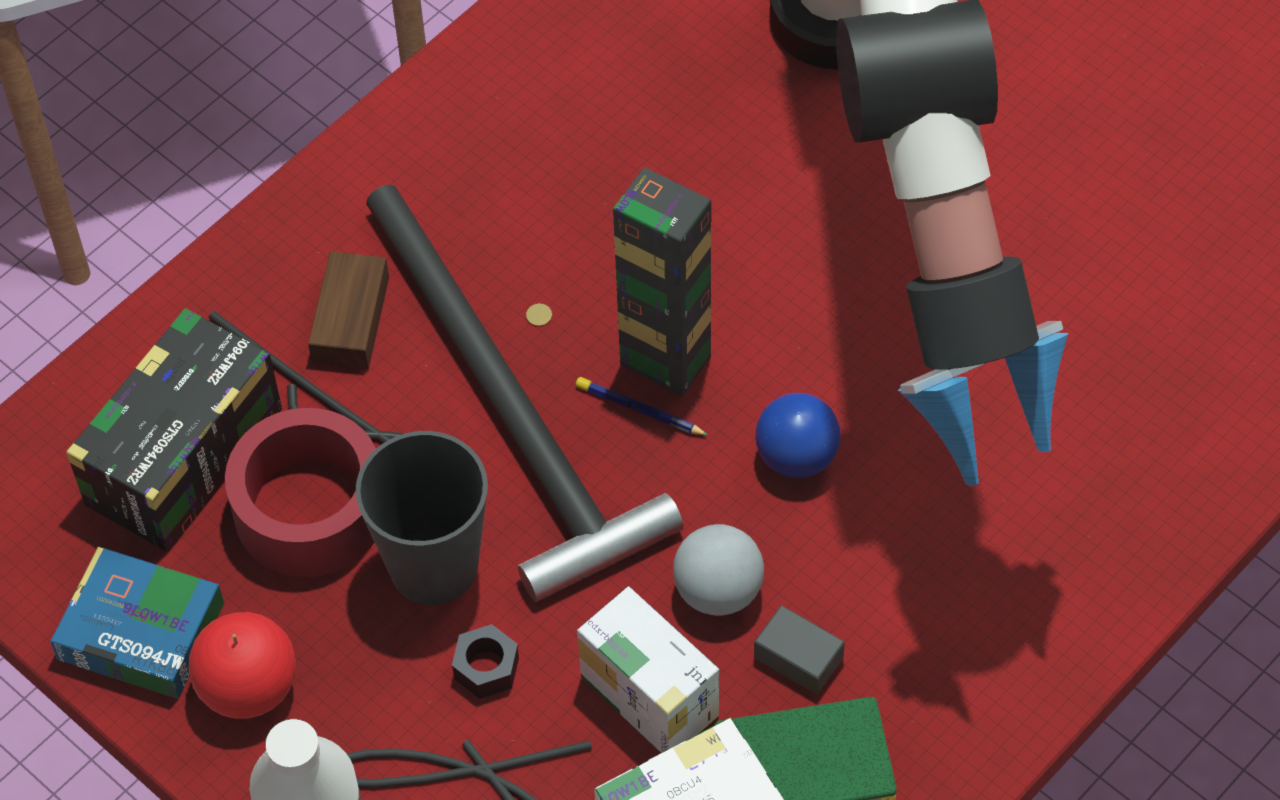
(1) At what distance from the camera does the block @ (799,649) appear?
1. 11.87m
2. 2.00m
3. 6.56m
4. 3.62m
Solution: 2
(2) camera to the hammer @ (522,422) distance pls
1. 4.42m
2. 2.09m
Solution: 2
(3) dist the hammer @ (522,422) to the ball @ (718,569)?
1. 0.58m
2. 1.02m
3. 0.33m
4. 0.19m
Solution: 4
